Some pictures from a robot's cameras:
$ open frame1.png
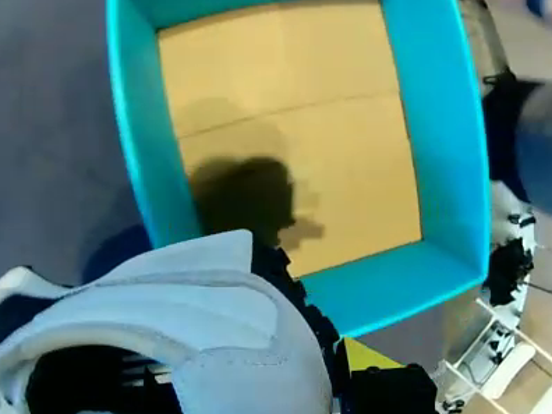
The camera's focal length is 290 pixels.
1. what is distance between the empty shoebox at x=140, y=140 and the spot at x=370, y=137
0.263 metres
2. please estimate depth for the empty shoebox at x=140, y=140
0.212 metres
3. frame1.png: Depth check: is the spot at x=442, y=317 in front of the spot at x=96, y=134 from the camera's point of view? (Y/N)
N
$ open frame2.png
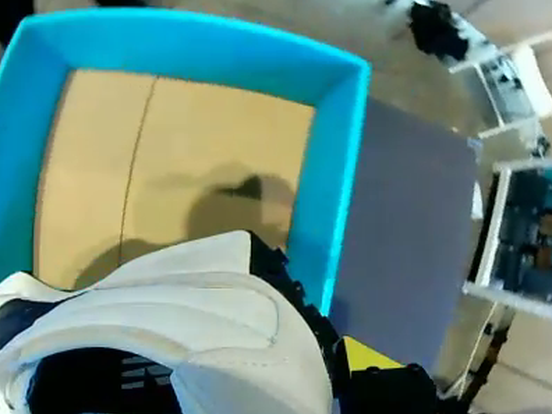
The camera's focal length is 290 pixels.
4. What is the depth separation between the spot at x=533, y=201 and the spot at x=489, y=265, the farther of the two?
0.179 metres
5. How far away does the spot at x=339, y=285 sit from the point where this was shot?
0.387 metres
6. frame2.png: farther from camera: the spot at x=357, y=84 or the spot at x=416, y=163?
the spot at x=416, y=163
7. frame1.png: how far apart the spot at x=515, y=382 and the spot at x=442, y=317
1.698 metres
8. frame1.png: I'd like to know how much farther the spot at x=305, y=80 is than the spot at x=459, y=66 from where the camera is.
0.112 metres
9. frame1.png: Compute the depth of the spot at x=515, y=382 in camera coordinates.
1.158 metres
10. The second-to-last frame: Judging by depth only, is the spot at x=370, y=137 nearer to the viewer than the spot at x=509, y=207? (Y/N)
Y
